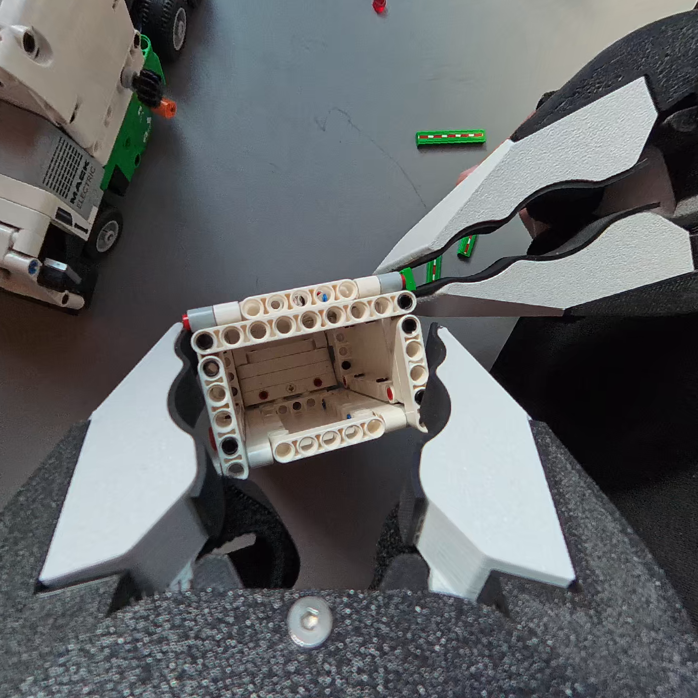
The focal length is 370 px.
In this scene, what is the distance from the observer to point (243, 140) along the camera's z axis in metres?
0.218

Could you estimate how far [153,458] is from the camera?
74 mm

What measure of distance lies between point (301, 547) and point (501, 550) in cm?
19.6

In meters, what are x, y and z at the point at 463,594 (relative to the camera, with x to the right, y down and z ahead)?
(0.020, 0.044, 0.067)

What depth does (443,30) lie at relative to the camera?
0.833 feet

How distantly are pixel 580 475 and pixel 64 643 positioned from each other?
0.306 ft

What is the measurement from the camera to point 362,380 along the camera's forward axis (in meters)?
0.165

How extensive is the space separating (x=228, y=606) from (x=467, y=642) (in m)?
0.032

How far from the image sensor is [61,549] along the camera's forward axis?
56 millimetres

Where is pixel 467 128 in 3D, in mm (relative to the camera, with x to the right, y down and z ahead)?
(76, -145, 259)

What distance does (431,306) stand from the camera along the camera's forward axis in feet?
0.481

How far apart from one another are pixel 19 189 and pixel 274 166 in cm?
13.3

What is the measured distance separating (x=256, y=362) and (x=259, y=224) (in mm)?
92

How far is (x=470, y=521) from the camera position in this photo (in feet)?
0.222

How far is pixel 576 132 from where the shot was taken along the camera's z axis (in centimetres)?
13.3

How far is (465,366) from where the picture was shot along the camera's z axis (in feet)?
0.367

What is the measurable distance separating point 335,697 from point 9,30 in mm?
179

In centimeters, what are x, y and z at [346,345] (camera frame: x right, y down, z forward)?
(-0.2, -0.1, 17.3)
